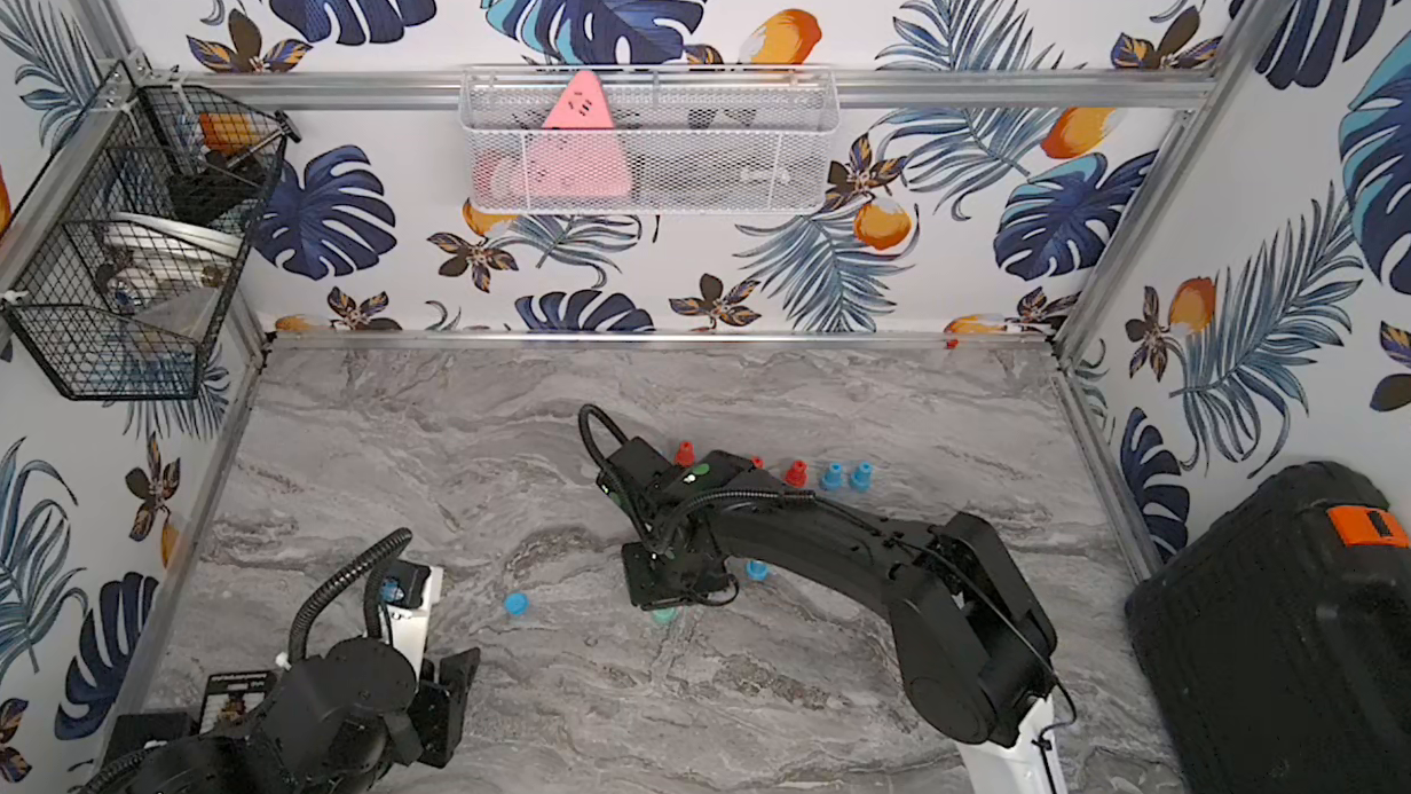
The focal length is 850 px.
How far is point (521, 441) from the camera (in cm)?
113.0
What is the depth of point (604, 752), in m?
0.88
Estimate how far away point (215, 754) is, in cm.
49.5
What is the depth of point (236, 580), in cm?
100.1
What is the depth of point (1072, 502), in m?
1.07
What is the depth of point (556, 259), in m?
1.18
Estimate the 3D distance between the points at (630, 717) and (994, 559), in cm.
46.0
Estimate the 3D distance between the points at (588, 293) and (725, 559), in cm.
63.4
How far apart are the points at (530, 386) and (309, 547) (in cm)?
36.0
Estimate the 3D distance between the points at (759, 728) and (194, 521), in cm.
75.3
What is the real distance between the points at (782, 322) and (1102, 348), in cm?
44.7
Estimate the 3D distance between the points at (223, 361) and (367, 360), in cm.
19.8
